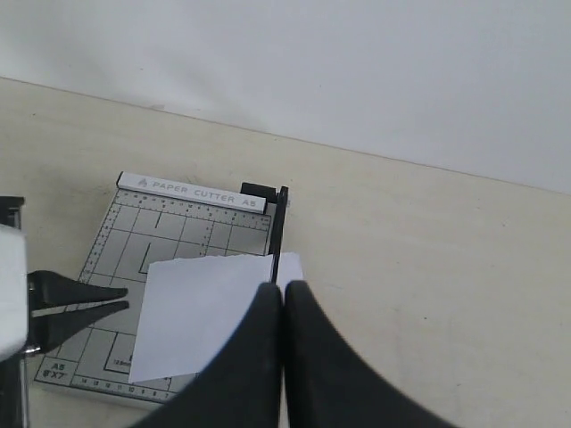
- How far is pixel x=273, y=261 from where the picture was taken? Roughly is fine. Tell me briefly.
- It's roughly 0.46 meters from the lens.
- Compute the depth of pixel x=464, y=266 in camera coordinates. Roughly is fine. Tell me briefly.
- Maybe 0.52 meters.
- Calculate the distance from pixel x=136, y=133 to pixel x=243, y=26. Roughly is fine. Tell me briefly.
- I get 0.21 meters.
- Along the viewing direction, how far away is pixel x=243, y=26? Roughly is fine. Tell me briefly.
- Looks like 0.48 meters.
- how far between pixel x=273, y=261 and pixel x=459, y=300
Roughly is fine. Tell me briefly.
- Just about 0.22 meters.
